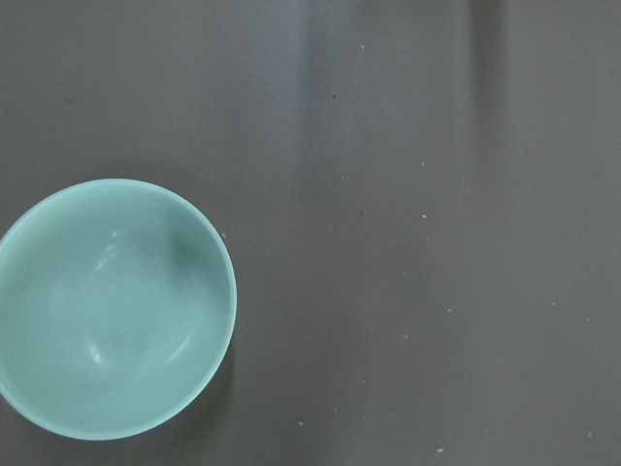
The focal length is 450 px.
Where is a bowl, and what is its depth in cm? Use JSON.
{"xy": [119, 298], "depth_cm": 28.0}
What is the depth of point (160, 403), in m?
0.24
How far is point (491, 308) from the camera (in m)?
0.29
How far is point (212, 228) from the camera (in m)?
0.24
